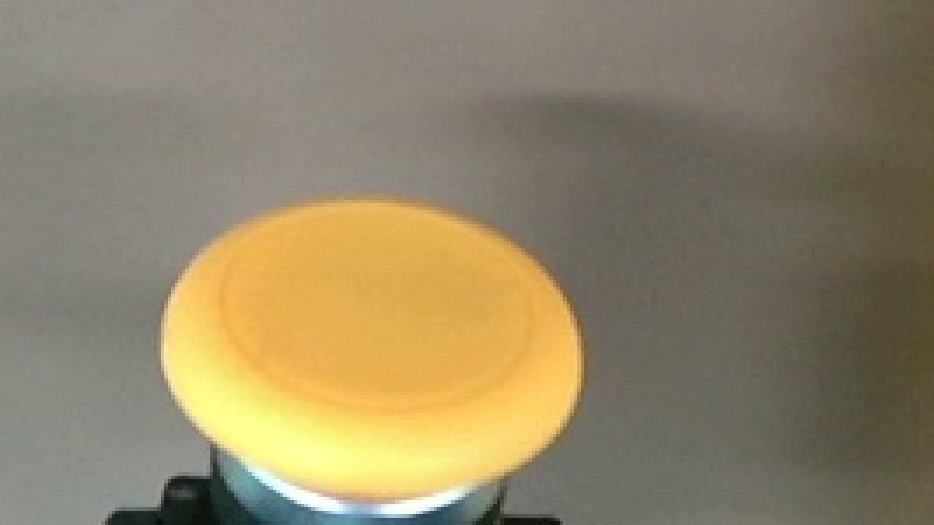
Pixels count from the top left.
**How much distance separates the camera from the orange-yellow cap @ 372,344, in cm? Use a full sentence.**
Seen from the camera, the orange-yellow cap @ 372,344 lies at a depth of 12.7 cm.

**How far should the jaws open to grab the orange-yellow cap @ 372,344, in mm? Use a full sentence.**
A grasp on the orange-yellow cap @ 372,344 requires a jaw opening of about 39 mm.

